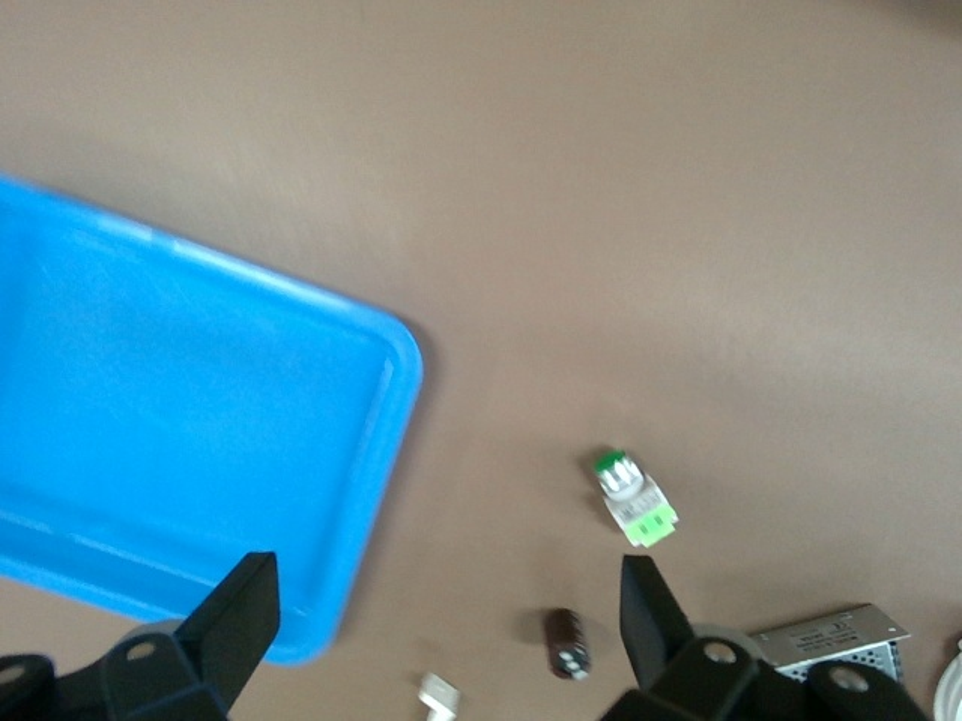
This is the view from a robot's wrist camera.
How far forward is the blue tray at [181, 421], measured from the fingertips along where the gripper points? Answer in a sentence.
The forward distance from the fingertips along the gripper's pointing direction to the blue tray at [181, 421] is 248 mm.
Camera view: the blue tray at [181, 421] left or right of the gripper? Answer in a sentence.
From the hand's current position, the blue tray at [181, 421] is to the left.
